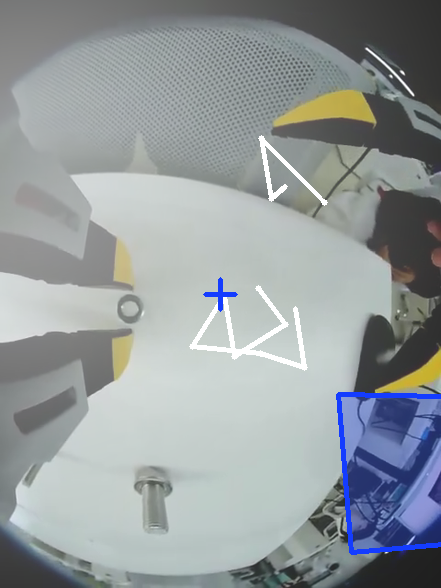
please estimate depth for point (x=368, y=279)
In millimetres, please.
Along the camera's viewing axis, point (x=368, y=279) is 193 millimetres out.

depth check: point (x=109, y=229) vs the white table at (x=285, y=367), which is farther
Ranking point (x=109, y=229) and the white table at (x=285, y=367) by depth, the farther comes out as the white table at (x=285, y=367).

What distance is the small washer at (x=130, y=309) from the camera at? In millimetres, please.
The picture puts the small washer at (x=130, y=309) at a depth of 123 millimetres.

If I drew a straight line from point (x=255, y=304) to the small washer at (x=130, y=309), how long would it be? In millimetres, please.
The distance separating point (x=255, y=304) and the small washer at (x=130, y=309) is roughly 93 millimetres.

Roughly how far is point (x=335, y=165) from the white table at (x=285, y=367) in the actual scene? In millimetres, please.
The actual distance between point (x=335, y=165) and the white table at (x=285, y=367) is close to 1796 millimetres.

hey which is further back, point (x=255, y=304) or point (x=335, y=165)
Between point (x=255, y=304) and point (x=335, y=165), the one lying at greater depth is point (x=335, y=165).

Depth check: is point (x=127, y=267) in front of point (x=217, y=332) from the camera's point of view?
Yes.

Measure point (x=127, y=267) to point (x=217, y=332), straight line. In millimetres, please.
Going straight from point (x=127, y=267) to point (x=217, y=332) covers 77 millimetres.

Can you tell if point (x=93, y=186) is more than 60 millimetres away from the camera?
Yes.

